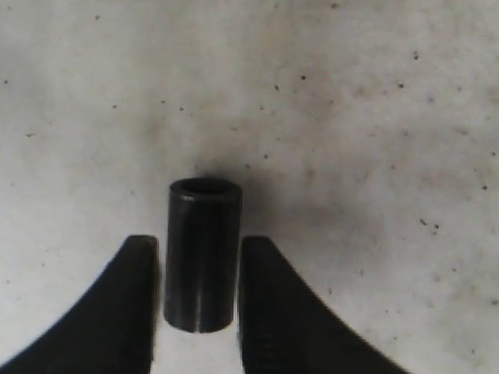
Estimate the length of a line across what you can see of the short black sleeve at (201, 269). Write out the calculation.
Physical size ≈ 3.7 cm
Opposite edges: (198, 333), (206, 178)
Size in the image = √((206 − 198)² + (333 − 178)²) = 155 px
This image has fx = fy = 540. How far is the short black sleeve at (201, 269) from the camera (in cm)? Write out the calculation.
Distance from the camera = focal length × physical size / size in the image = 540 × 3.7 / 155 = 12.9 cm
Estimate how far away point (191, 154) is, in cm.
14.2
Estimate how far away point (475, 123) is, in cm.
12.6
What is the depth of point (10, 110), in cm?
15.2
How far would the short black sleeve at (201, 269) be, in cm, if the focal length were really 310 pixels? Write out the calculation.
Distance from the camera = focal length × physical size / size in the image = 310 × 3.7 / 155 = 7.4 cm
